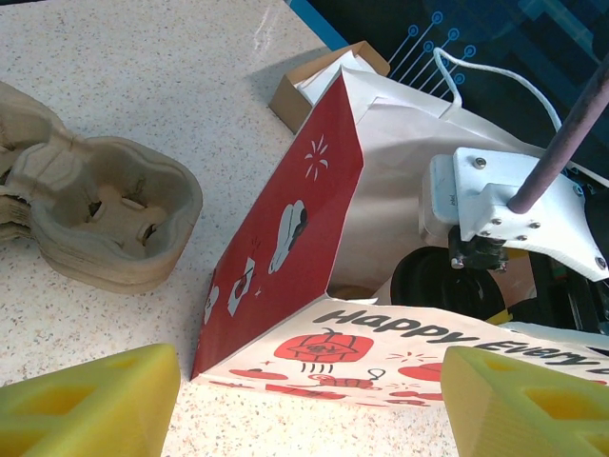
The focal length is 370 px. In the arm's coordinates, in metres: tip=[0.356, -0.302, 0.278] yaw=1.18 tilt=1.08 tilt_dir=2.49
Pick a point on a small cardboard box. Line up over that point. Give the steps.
Small cardboard box: at (288, 104)
Going straight down, the gripper lands at: (170, 423)
Offset right in the picture ~ 0.074 m
Offset up in the picture ~ 0.371 m
Picture right, in the arm's axes = (cos(yaw), sin(yaw)) = (cos(1.18), sin(1.18)) = (0.381, 0.925)
Picture up, in the arm's axes = (-sin(yaw), cos(yaw)) = (-0.925, 0.381)
Move = offset right * picture right + offset up * picture up = 0.074 * (0.381, 0.925) + 0.371 * (-0.925, 0.381) = (-0.315, 0.210) m
Target = tip + move = (0.356, -0.302) + (-0.315, 0.210) = (0.041, -0.092) m
Length of the move = sqrt((-0.315)**2 + 0.210**2) = 0.379 m
Already lined up (within 0.02 m)? 0.379 >= 0.02, so no
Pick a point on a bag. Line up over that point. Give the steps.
Bag: at (330, 224)
Going straight down, the gripper lands at: (170, 423)
Offset right in the picture ~ 0.014 m
Offset up in the picture ~ 0.051 m
Picture right, in the arm's axes = (cos(yaw), sin(yaw)) = (cos(1.18), sin(1.18)) = (0.381, 0.925)
Picture up, in the arm's axes = (-sin(yaw), cos(yaw)) = (-0.925, 0.381)
Move = offset right * picture right + offset up * picture up = 0.014 * (0.381, 0.925) + 0.051 * (-0.925, 0.381) = (-0.042, 0.032) m
Target = tip + move = (0.356, -0.302) + (-0.042, 0.032) = (0.314, -0.270) m
Length of the move = sqrt((-0.042)**2 + 0.032**2) = 0.053 m
Already lined up (within 0.02 m)? 0.053 >= 0.02, so no
